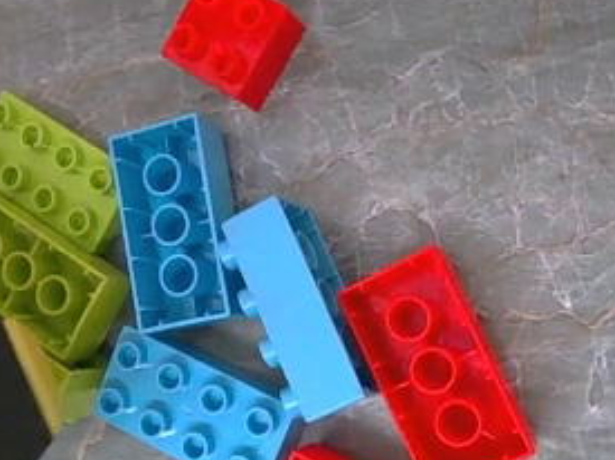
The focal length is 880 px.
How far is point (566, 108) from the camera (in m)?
0.253
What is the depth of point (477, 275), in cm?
26.2
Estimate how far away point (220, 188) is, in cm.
27.4
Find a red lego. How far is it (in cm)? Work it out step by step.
Pixel: (233, 36)
Edges: (185, 9), (284, 65)
Size in pixels = sqrt((284 - 185)^2 + (65 - 9)^2) = 114 px
Actual size: about 3.6 cm
Distance = focal length * actual size / size in pixels = 880 * 3.6 / 114 = 27.8 cm
